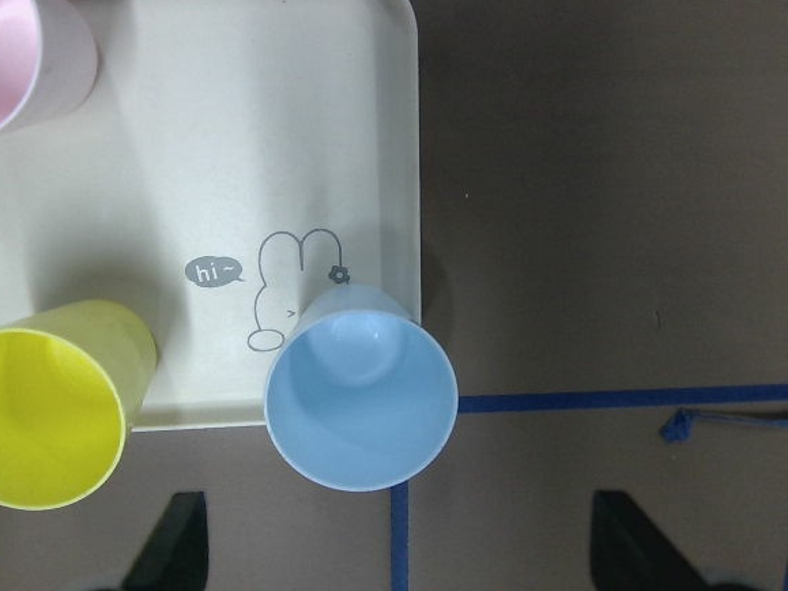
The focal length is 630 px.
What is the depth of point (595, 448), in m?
0.35
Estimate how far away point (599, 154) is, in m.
0.31
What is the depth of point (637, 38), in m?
0.30
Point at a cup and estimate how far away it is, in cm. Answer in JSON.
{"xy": [33, 403], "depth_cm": 28.3}
